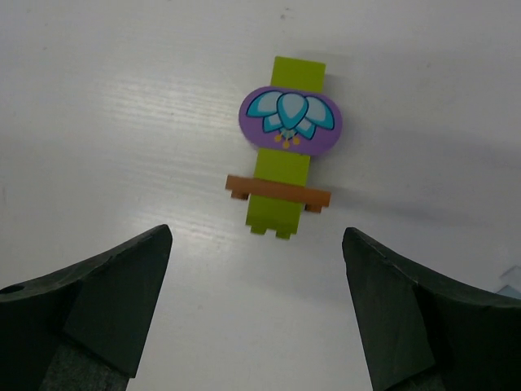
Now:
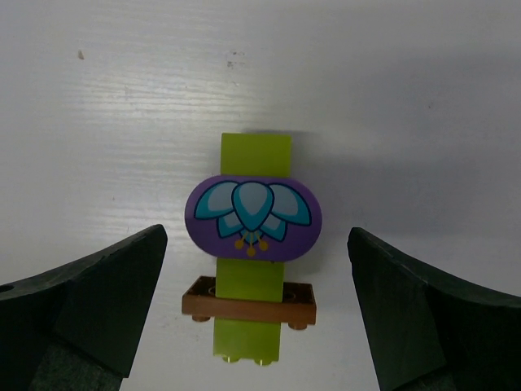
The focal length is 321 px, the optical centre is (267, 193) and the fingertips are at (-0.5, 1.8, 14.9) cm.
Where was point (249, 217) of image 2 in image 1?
[288, 119]
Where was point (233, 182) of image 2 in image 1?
[279, 92]
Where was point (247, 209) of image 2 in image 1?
[287, 113]
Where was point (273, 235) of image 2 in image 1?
[304, 134]
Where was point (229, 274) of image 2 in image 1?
[267, 160]
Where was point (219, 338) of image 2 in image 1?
[252, 211]
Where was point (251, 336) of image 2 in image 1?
[277, 211]
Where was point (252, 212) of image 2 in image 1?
[291, 115]
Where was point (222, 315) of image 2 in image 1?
[257, 193]
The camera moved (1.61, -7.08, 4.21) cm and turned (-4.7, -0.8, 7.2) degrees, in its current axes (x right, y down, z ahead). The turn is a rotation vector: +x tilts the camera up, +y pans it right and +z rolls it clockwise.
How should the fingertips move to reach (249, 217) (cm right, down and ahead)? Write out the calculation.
Match in image 1: (288, 119)
Lens distortion: small
Corrected for the turn = (288, 119) rotated by (4.7, 0.8, -7.2) degrees = (282, 88)
Disparity in y = 88 - 217 = -129 px
Pixels from centre = 88 - 193 = -105 px
Depth = (focal length × move down - pixels from centre × move ahead) / disparity = (321 × (-7.08) - (-105) × 4.21) / (-129) = (-2272.68 - (-442.05)) / (-129) = -1830.63 / (-129) = 14.2 cm
Right of the camera = (x - centre x) × depth / focal length = (249 - 267) × 14.2 / 321 = -0.8 cm
Down from the camera = (y - centre y) × depth / focal length = (217 - 193) × 14.2 / 321 = 1.1 cm
Offset = (right, down, depth) - fingertips = (-0.8, 1.1, 14.2) - (-0.5, 1.8, 14.9) = (-0.3, -0.7, -0.7) cm
Is that point where the fingertips would close? maybe
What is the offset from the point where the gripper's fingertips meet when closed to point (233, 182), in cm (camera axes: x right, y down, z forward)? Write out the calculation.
Match in image 1: (279, 92)
Lens distortion: small
Corrected for the turn = (279, 92) rotated by (4.7, 0.8, -7.2) degrees = (269, 61)
Disparity in y = 61 - 182 = -121 px
Pixels from centre = 61 - 193 = -132 px
Depth = (focal length × move down - pixels from centre × move ahead) / disparity = (321 × (-7.08) - (-132) × 4.21) / (-121) = (-2272.68 - (-555.72)) / (-121) = -1716.96 / (-121) = 14.2 cm
Right of the camera = (x - centre x) × depth / focal length = (233 - 267) × 14.2 / 321 = -1.5 cm
Down from the camera = (y - centre y) × depth / focal length = (182 - 193) × 14.2 / 321 = -0.5 cm
Offset = (right, down, depth) - fingertips = (-1.5, -0.5, 14.2) - (-0.5, 1.8, 14.9) = (-1.0, -2.3, -0.7) cm
Is that point where the fingertips would close? no
